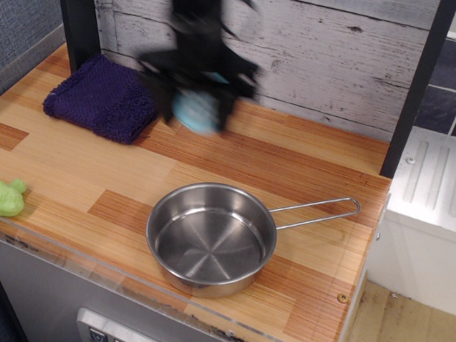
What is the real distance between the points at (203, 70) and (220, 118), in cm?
4.7
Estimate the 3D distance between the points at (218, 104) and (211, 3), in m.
0.08
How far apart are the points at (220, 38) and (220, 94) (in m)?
0.05
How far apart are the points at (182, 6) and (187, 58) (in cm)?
4.4
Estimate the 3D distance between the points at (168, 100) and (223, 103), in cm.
5.2
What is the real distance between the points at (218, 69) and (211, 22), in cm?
4.1
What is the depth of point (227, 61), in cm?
40.0
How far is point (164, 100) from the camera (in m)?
0.43
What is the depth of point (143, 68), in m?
0.43
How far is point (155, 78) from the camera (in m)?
0.41
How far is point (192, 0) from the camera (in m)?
0.35
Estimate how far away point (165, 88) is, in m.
0.42
